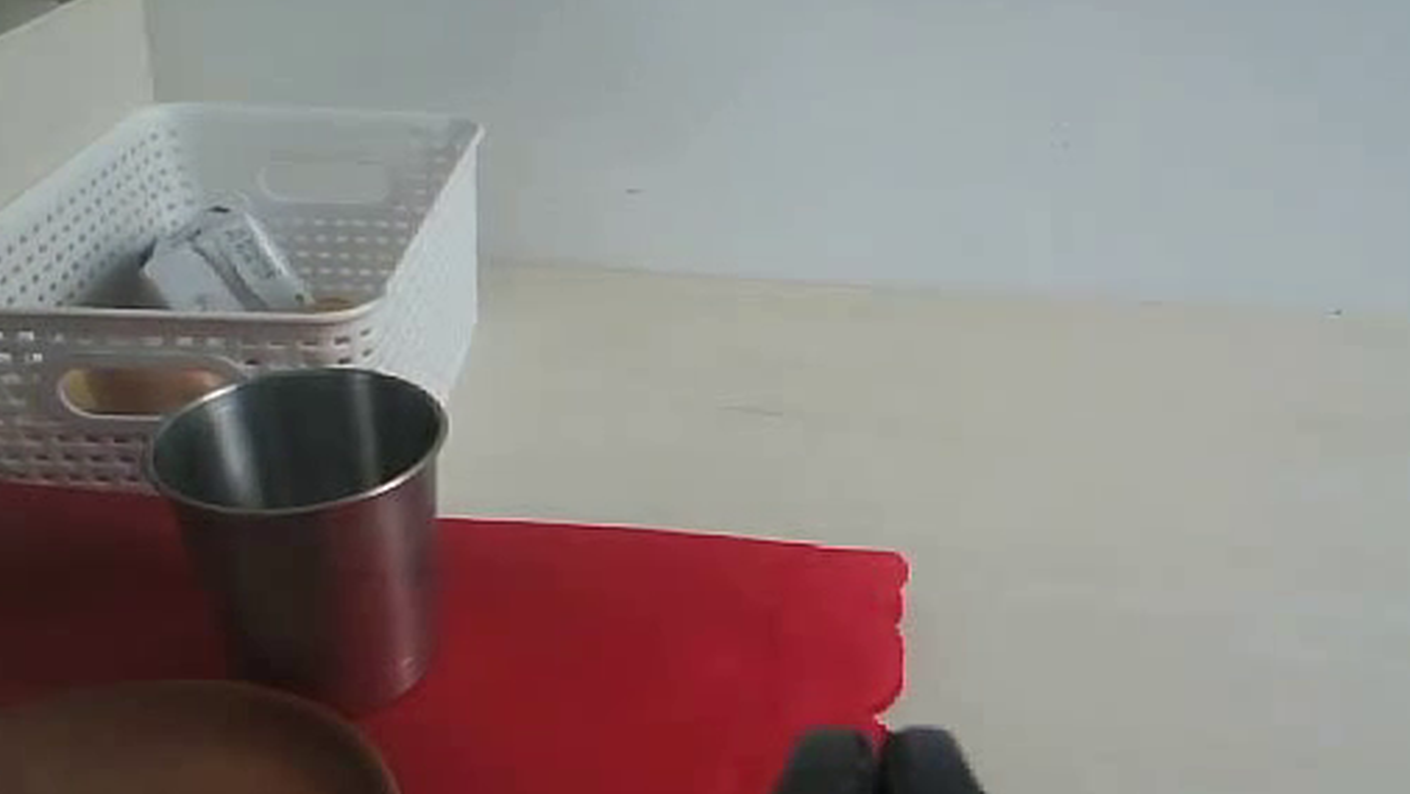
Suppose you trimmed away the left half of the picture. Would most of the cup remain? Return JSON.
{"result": "no"}

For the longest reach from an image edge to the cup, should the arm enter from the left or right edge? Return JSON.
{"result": "right"}

